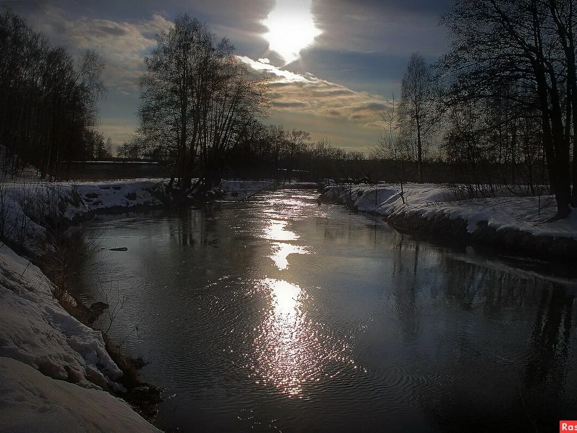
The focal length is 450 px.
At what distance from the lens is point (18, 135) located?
3022cm

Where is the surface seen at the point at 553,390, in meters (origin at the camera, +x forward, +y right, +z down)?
(5.22, 3.06, 2.01)

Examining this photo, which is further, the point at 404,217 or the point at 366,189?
the point at 366,189

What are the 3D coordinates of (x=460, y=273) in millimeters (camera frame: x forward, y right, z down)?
(11484, 4379, 1444)

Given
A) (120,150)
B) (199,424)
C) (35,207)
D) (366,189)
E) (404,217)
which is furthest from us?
(120,150)

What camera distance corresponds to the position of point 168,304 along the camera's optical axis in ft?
27.2

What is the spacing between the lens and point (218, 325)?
7.24 meters

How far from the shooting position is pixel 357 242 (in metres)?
16.0

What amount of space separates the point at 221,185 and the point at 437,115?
1609 inches

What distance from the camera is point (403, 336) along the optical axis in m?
6.96

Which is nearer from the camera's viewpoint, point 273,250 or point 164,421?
point 164,421

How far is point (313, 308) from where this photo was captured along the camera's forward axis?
8189 millimetres

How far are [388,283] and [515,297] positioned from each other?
2.58 m

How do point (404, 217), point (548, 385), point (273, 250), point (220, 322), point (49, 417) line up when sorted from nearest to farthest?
point (49, 417) → point (548, 385) → point (220, 322) → point (273, 250) → point (404, 217)

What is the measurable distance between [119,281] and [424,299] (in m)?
6.45

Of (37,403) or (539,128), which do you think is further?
(539,128)

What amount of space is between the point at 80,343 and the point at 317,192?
51.7 m

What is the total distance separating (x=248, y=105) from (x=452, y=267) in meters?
26.0

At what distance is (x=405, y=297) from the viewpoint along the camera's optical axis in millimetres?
9102

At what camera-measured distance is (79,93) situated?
3226 cm

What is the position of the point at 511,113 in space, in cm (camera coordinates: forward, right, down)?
(1435, 708, -326)

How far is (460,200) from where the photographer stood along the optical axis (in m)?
20.6

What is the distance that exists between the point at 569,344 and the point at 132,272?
883 centimetres
